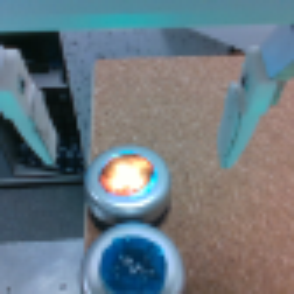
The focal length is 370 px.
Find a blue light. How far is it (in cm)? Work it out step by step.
Pixel: (134, 267)
Endpoints: (85, 259), (180, 259)
Size in the image = 180 - 85 = 95 px
Actual size ≈ 6.0 cm
Depth = focal length * actual size / size in the image = 370 * 6.0 / 95 = 23.4 cm
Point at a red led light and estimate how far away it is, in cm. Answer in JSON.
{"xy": [127, 176], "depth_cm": 27.9}
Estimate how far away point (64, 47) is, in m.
1.024
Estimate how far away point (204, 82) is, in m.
0.422
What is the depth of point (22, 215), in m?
1.628
